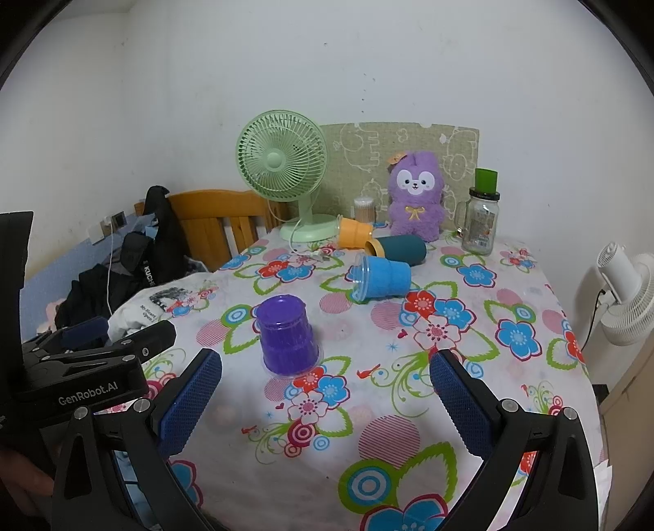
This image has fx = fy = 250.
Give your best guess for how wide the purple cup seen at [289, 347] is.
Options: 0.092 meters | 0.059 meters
0.059 meters

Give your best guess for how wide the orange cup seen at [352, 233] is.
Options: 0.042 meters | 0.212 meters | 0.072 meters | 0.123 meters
0.072 meters

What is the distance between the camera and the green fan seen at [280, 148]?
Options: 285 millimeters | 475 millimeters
475 millimeters

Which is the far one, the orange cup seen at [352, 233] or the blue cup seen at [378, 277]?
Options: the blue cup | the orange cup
the orange cup

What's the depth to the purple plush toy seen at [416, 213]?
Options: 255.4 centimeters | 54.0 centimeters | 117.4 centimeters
54.0 centimeters

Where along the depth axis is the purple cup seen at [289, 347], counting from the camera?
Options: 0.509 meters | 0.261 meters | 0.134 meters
0.261 meters

